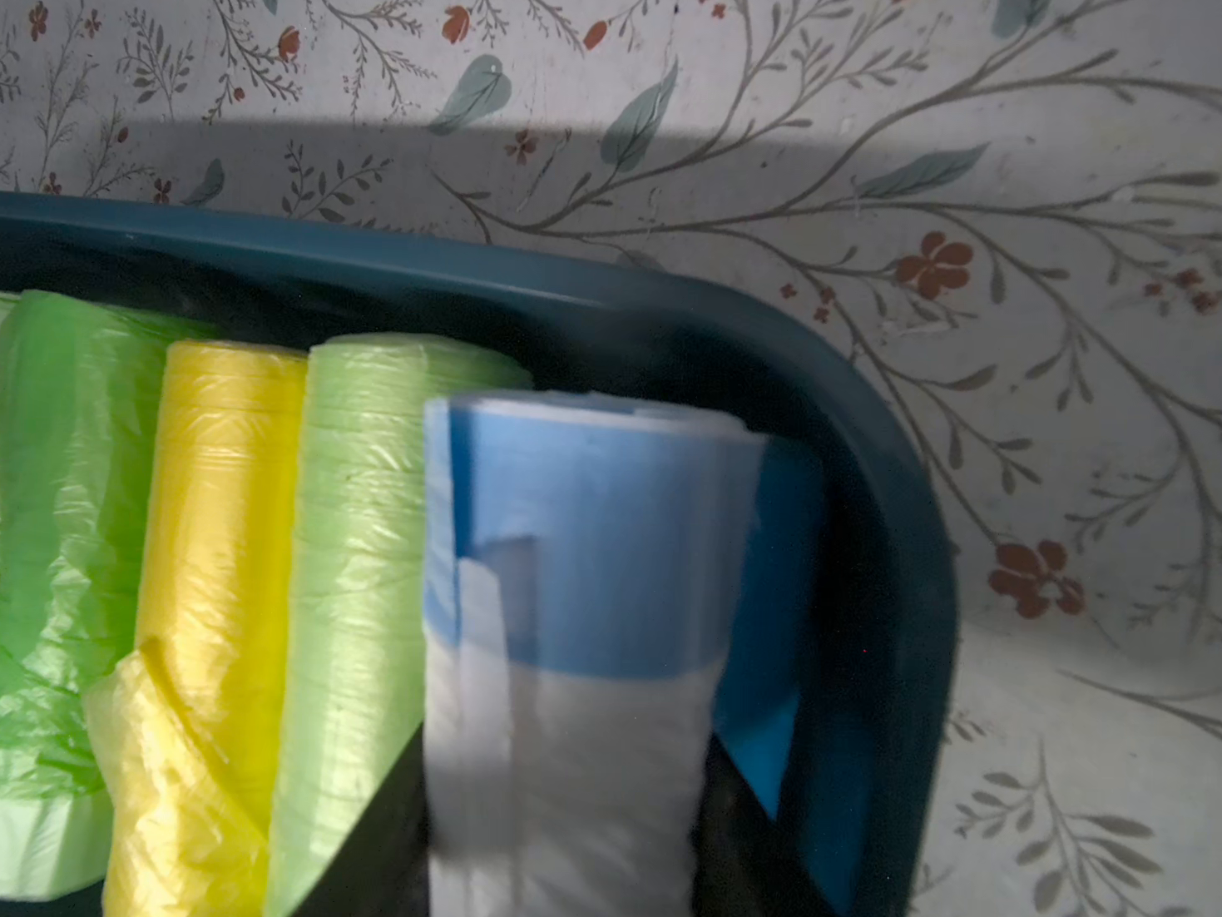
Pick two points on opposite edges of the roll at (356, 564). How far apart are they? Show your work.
True size ≈ 10.1 cm
Edges: (269, 846), (428, 336)
Size in pixels = sqrt((428 - 269)^2 + (846 - 336)^2) = 534 px
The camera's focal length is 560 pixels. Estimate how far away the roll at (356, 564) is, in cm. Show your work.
Distance = focal length * true size / size in pixels = 560 * 10.1 / 534 = 10.6 cm
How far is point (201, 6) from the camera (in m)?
0.24
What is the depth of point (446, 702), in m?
0.07
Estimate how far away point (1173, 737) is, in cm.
12.7
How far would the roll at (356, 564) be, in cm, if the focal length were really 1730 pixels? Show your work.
Distance = focal length * true size / size in pixels = 1730 * 10.1 / 534 = 32.7 cm
